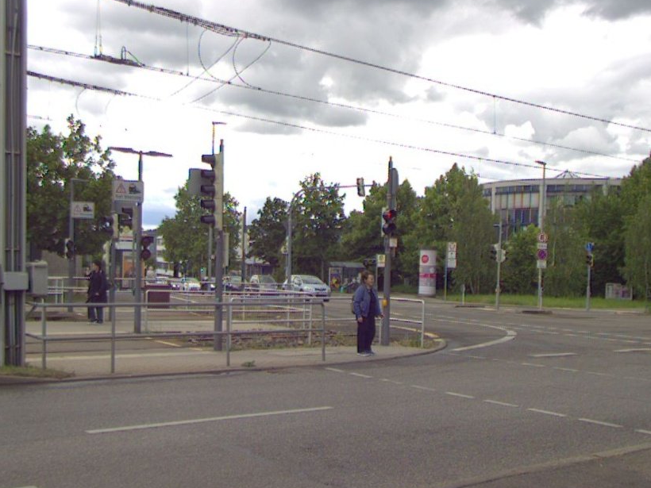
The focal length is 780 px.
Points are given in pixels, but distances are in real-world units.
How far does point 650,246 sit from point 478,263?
39.7ft

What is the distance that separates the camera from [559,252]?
57.7 metres

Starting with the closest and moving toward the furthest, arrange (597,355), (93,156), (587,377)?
(587,377) < (597,355) < (93,156)

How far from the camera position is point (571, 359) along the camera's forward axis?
14.6m

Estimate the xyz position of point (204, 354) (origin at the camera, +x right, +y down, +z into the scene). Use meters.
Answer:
(-2.06, 1.80, 13.07)

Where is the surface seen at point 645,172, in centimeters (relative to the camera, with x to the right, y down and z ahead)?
(2698, -573, 6931)

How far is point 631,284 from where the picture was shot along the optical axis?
58164mm

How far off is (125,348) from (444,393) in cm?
640

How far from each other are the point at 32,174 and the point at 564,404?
1007 inches

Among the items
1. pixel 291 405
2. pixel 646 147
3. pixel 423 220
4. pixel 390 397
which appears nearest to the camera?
pixel 291 405

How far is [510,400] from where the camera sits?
31.2 feet

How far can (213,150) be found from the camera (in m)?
14.9

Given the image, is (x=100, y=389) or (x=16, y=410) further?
(x=100, y=389)

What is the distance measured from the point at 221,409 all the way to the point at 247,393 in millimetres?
1095

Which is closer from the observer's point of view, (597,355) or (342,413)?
(342,413)

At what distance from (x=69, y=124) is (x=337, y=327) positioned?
58.6 ft

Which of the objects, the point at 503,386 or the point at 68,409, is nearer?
the point at 68,409

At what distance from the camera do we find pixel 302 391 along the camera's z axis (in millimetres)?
9715

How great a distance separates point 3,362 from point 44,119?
22586mm

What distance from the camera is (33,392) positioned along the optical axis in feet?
29.2

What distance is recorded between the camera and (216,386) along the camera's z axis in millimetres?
9740

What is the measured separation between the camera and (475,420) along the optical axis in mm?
8066

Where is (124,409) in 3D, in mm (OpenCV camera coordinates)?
(-2138, 1683, 8076)
